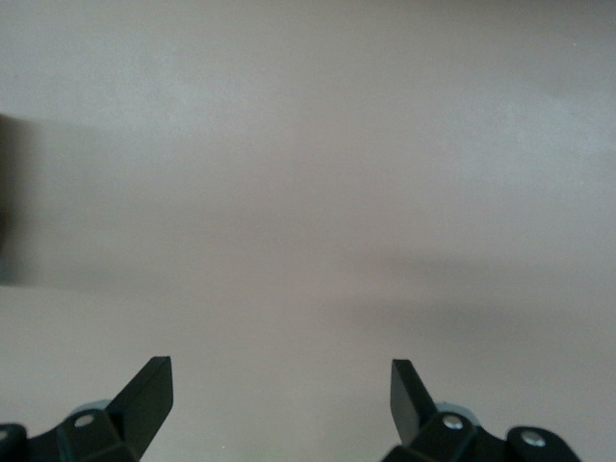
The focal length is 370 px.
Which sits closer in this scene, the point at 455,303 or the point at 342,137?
the point at 342,137

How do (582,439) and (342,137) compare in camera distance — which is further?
(582,439)

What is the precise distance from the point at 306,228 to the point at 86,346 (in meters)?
0.40

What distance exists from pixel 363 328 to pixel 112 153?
1.498 feet

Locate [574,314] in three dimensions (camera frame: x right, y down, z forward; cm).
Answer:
(41.8, 13.0, 58.5)

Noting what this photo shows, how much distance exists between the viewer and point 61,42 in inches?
19.84

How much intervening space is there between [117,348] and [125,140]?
1.065 ft

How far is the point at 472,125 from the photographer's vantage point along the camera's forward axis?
531 millimetres

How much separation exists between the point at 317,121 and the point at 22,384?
0.62 meters

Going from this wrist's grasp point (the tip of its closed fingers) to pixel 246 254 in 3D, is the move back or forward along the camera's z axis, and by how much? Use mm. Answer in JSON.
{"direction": "forward", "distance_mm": 397}

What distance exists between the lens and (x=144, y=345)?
23.06 inches

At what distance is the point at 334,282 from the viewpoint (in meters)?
0.57

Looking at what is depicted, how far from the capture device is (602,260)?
0.57 metres

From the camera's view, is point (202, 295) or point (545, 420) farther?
point (545, 420)

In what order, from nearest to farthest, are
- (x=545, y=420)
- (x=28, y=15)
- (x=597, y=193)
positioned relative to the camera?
(x=28, y=15) → (x=597, y=193) → (x=545, y=420)

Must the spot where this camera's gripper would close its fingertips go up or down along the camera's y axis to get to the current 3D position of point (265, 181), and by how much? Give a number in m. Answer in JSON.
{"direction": "up", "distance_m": 0.134}

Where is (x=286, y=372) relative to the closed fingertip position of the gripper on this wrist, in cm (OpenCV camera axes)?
(-2.8, 16.4, 43.3)

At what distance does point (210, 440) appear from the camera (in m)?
0.62

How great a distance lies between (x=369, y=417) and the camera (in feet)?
2.01

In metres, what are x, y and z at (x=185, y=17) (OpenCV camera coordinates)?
(-0.170, -0.291, 0.500)

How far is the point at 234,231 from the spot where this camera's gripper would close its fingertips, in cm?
40.8

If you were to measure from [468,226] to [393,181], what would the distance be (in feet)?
0.44

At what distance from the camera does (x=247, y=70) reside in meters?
0.51

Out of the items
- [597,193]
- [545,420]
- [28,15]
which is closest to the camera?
[28,15]

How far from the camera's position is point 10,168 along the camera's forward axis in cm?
53.3

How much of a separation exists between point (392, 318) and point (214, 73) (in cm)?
44.6

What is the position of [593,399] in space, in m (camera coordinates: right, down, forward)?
(0.469, 0.278, 0.612)
